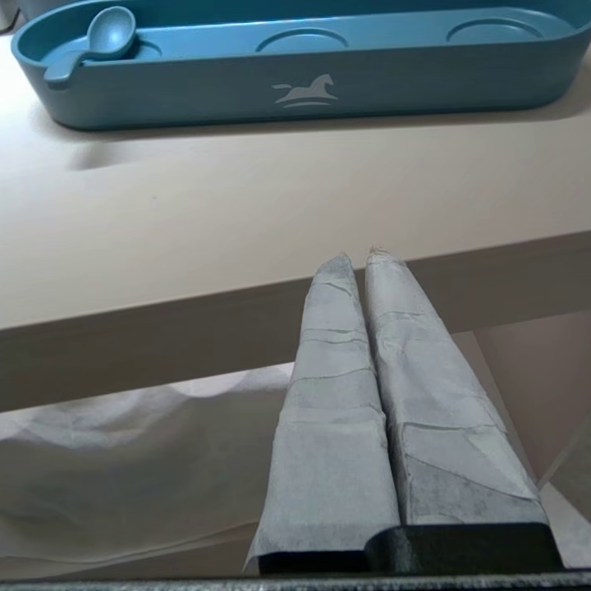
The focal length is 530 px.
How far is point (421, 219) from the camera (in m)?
0.31
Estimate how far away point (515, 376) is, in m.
0.67
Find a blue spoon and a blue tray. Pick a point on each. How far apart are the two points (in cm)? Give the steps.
Blue spoon: pixel (112, 27), depth ≈ 41.0 cm
Blue tray: pixel (232, 60), depth ≈ 33.8 cm
Gap in the image plane ≈ 12.1 cm
Depth gap = 41.0 - 33.8 = 7.2 cm
Distance = sqrt(gap in the image plane^2 + depth gap^2) = sqrt(12.1^2 + 7.2^2) = 14.1 cm
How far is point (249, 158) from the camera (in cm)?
35.4
